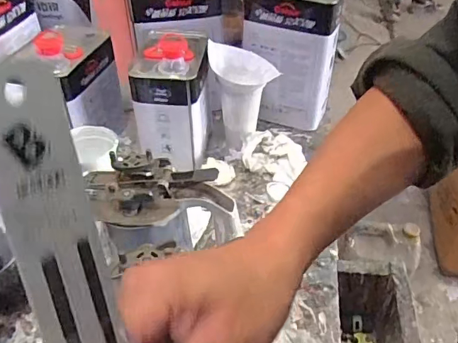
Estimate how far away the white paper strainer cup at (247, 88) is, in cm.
84.3
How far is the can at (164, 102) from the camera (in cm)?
80.9
